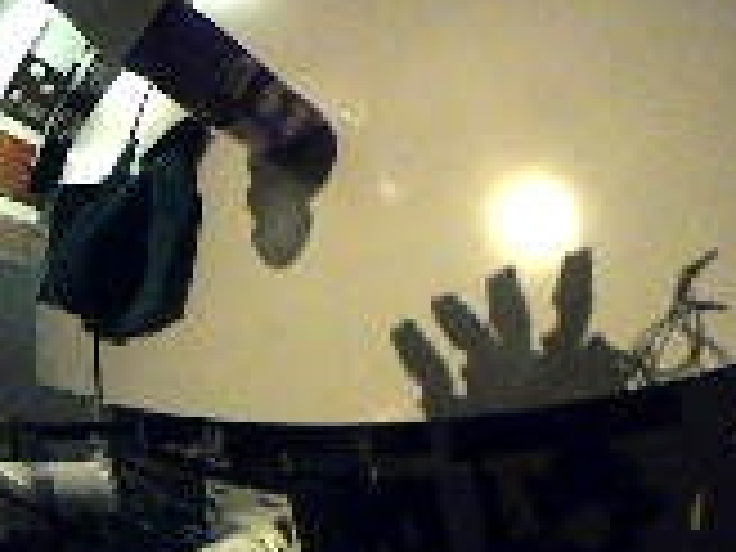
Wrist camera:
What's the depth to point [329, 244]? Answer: 9.2 inches
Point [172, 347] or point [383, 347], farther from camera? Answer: point [172, 347]
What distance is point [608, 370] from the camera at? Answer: 5.2 inches
